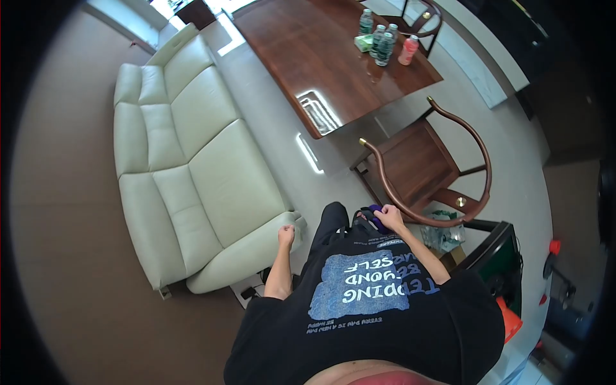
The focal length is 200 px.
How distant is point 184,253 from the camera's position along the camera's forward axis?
3.276 feet

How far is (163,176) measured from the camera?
43.57 inches

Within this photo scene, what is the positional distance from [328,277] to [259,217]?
0.928m

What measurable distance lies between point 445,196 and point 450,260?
1.868 feet

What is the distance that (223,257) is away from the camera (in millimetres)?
1140

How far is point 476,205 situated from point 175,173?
189.2 centimetres

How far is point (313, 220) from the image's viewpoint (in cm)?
154.0

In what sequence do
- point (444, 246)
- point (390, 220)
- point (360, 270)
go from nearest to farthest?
point (360, 270), point (390, 220), point (444, 246)

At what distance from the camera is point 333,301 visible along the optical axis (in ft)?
0.900

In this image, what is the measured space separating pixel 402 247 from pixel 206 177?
1315 millimetres

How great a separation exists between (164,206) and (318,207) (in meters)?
1.158

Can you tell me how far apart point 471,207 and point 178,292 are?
1.844 m

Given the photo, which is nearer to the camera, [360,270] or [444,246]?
[360,270]

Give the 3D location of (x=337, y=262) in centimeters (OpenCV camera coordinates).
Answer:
(5.2, 12.5, 40.7)

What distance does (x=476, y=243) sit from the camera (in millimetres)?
1362

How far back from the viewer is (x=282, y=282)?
0.504 metres

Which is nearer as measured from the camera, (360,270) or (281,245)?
(360,270)

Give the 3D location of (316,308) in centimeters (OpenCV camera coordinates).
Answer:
(0.6, 15.8, 27.1)

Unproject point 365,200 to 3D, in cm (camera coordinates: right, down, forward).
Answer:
(42.0, -2.9, 152.6)

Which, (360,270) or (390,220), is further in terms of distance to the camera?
(390,220)

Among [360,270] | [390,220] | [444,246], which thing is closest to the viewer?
[360,270]

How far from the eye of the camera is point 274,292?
45.7cm

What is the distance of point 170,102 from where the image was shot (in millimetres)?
1364
